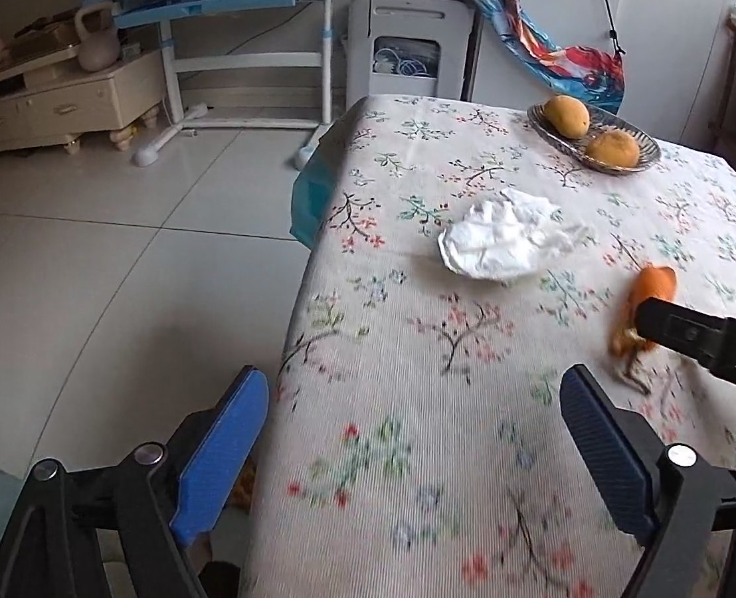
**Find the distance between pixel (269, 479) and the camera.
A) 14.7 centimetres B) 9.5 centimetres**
A)

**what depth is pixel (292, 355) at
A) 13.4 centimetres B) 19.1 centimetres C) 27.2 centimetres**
B)

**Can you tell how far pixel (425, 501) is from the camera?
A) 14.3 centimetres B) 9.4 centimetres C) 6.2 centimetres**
A)

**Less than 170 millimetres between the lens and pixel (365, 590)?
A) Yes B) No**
A)

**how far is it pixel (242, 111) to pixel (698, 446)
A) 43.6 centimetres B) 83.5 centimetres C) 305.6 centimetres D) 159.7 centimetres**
D)

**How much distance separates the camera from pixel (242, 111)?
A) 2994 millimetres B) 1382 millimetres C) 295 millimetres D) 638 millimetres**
B)

